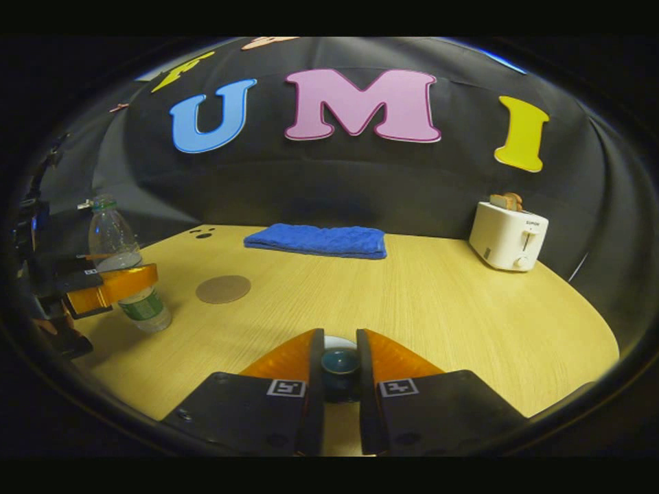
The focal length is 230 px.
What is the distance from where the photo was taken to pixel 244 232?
28.50 inches

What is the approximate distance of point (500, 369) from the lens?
0.543ft

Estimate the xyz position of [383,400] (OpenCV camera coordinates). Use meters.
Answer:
(0.018, 0.061, 0.058)

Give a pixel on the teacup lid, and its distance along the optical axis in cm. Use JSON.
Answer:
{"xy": [340, 361], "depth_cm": 10.5}

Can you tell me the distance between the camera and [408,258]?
50.7cm

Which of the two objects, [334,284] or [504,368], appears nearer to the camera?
[504,368]

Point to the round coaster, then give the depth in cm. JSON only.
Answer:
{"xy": [222, 288], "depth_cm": 37.9}

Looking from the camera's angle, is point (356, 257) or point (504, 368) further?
point (356, 257)

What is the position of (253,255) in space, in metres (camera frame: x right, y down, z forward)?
(-0.195, 0.024, 0.539)

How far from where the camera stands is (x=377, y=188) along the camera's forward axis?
1.929 ft

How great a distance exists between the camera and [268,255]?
54.1cm

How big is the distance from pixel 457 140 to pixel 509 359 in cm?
56.6

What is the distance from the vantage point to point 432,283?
0.391 meters

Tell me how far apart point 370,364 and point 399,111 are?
1.954ft

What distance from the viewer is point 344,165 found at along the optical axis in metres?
0.568

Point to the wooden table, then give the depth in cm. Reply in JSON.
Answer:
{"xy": [433, 309], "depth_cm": 31.2}

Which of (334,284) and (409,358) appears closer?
(409,358)

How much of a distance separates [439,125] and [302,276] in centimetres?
54.1

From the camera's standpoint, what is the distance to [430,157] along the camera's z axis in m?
0.495

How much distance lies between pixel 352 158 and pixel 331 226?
24.9 centimetres
